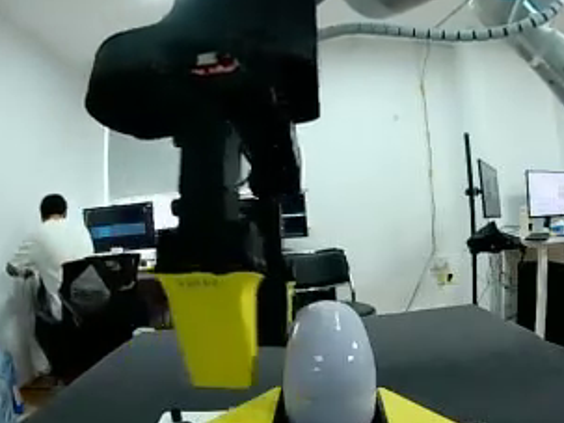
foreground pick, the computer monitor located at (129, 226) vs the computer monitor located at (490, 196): the computer monitor located at (490, 196)
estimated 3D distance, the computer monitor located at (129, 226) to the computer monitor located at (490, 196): 251 centimeters
